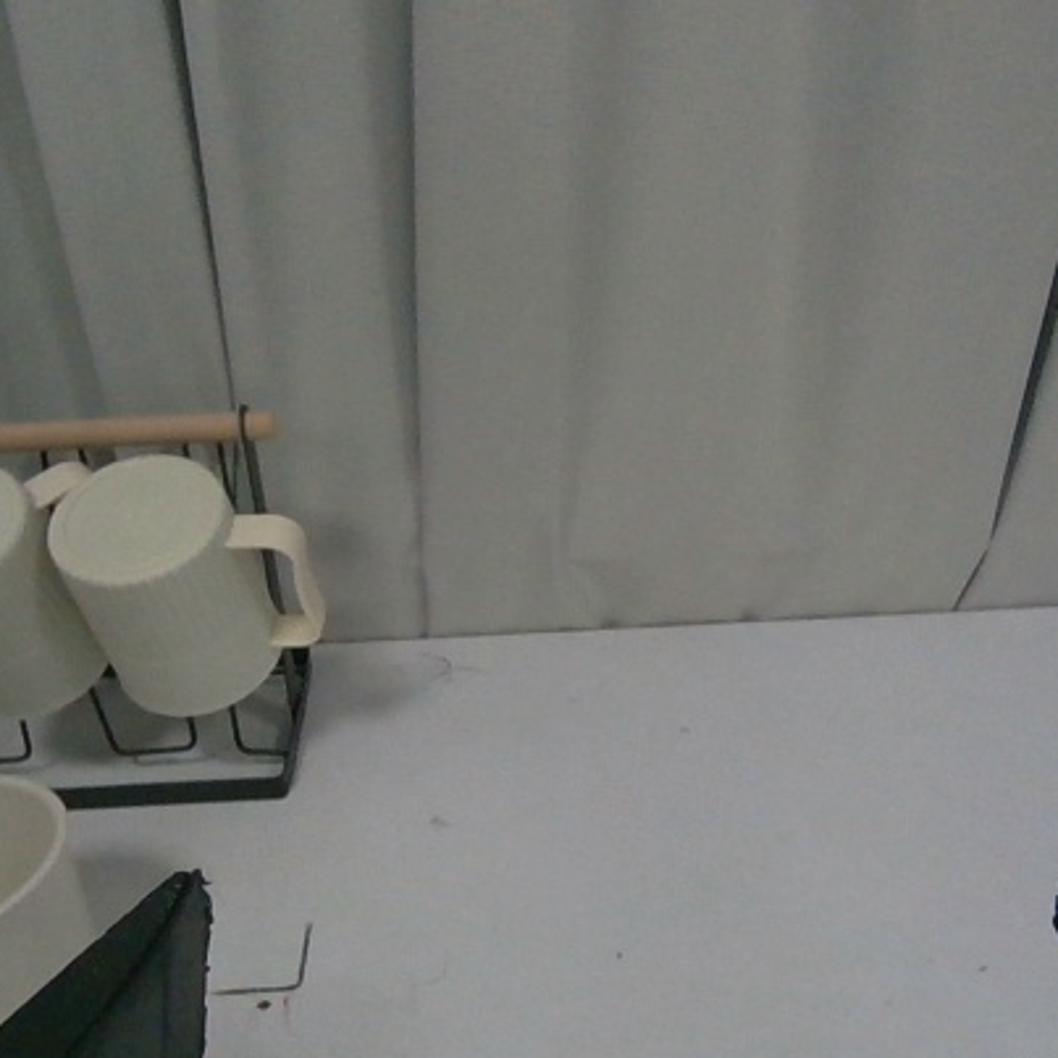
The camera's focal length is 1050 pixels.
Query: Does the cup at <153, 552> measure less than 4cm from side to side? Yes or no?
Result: no
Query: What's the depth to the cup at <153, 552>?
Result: Around 16.6in.
